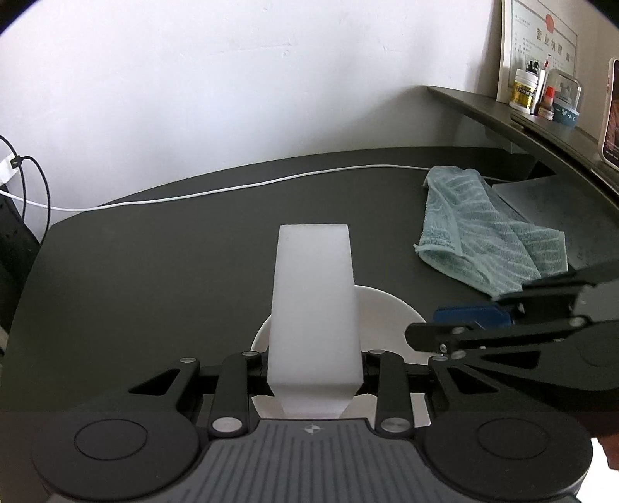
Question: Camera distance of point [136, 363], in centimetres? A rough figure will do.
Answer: Roughly 21 cm.

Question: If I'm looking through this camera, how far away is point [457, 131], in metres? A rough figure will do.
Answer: 0.51 m.

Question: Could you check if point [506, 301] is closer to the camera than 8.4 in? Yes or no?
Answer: Yes

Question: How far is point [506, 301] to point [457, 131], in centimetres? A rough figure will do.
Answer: roughly 53 cm

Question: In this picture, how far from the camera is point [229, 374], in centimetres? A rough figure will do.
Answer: About 9 cm.

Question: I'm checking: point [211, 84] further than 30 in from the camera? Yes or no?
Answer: No

